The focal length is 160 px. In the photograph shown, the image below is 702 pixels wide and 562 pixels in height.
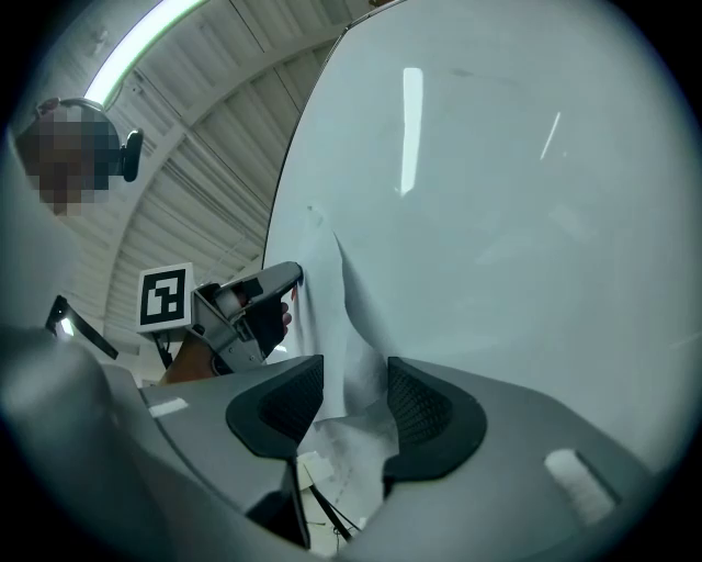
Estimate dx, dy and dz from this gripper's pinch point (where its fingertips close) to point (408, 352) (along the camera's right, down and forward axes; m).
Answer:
(0.049, 0.003, 0.007)

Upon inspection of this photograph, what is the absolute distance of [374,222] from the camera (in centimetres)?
13.4

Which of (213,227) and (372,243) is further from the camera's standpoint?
(213,227)

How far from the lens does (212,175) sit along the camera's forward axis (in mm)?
1062

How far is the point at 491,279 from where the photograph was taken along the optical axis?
0.235 ft

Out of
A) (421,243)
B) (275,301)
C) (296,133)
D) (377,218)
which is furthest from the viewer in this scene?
(296,133)

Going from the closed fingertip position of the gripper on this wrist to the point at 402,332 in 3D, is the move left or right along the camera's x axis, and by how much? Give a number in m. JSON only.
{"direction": "right", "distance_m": 0.044}

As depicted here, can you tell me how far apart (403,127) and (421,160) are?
1.55 inches

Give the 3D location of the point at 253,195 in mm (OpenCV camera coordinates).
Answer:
(-967, -802, 1387)

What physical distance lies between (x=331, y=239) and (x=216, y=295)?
13.6 cm

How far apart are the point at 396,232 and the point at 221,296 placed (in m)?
0.174

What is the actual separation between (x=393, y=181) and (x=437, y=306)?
0.098 metres

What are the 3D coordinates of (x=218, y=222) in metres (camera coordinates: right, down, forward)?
(-1.418, -0.588, 1.427)

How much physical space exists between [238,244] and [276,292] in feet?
6.736

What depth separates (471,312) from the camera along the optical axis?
0.080 meters

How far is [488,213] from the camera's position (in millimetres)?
70

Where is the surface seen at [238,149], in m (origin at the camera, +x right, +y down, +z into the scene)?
(-0.954, -1.070, 1.014)

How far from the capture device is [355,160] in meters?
0.147

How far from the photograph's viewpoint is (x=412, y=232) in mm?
108

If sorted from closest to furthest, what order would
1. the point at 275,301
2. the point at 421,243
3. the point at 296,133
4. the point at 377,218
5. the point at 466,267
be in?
1. the point at 466,267
2. the point at 421,243
3. the point at 377,218
4. the point at 275,301
5. the point at 296,133

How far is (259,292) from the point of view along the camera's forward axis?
0.168 metres

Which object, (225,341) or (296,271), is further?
(296,271)

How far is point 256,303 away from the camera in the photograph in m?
0.162

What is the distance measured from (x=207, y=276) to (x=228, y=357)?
2.533 m

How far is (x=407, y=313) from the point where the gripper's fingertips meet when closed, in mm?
54

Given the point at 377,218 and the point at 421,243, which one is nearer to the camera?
the point at 421,243

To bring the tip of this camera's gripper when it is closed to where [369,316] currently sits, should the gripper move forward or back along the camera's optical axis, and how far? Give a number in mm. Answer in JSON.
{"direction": "forward", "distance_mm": 41}
